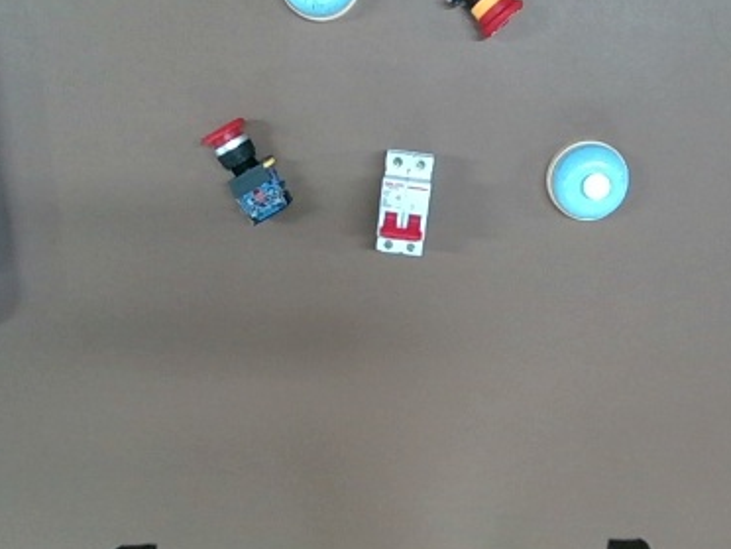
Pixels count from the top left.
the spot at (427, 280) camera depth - 25.1 inches
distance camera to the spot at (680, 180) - 23.5 inches
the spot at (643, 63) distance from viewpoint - 22.8 inches
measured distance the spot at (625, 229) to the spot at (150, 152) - 15.4 inches
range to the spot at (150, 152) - 24.8 inches
